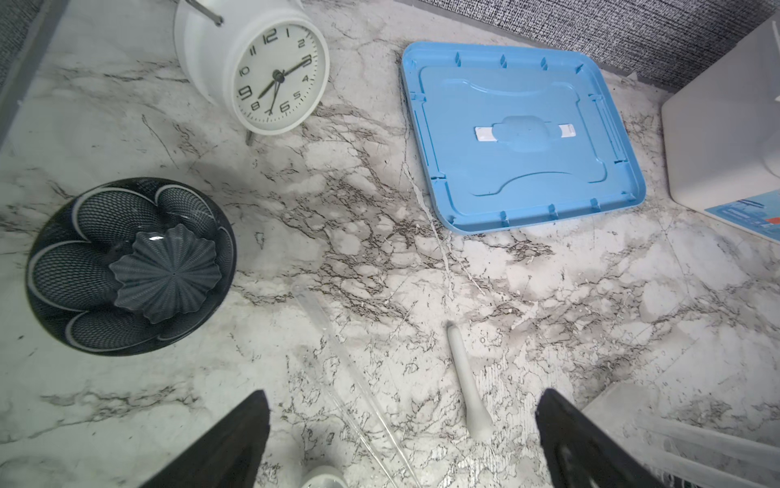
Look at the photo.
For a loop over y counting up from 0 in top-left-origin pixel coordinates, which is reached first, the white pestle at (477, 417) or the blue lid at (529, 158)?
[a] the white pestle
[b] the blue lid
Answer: b
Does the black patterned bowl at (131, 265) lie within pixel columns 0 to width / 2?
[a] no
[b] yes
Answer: b
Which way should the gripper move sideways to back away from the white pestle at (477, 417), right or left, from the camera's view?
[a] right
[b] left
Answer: b
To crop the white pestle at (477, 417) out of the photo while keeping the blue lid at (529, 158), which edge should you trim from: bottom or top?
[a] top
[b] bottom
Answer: b
